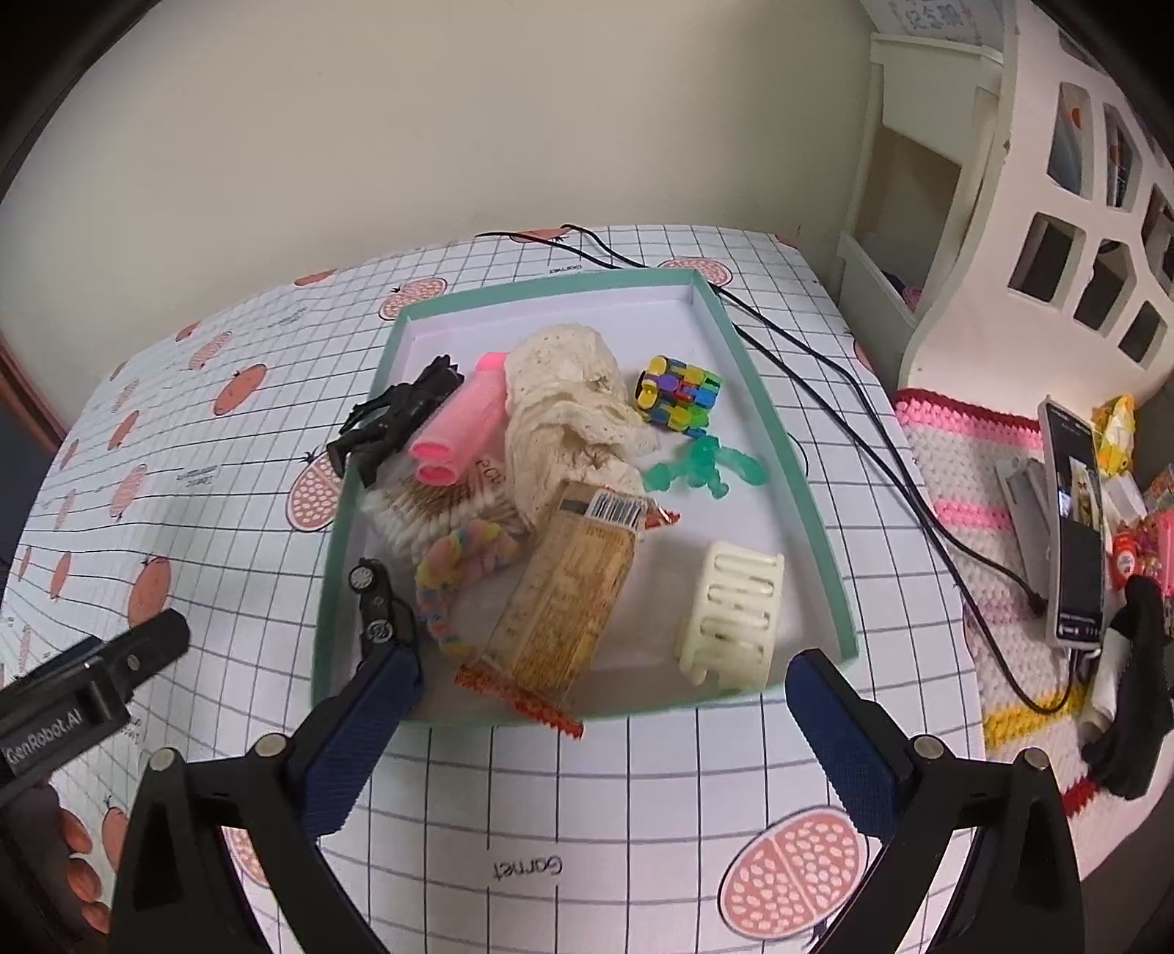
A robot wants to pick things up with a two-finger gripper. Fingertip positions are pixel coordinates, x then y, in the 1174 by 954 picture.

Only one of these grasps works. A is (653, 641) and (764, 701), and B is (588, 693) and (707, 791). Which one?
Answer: A

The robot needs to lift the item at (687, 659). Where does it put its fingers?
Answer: [[646, 628], [764, 718]]

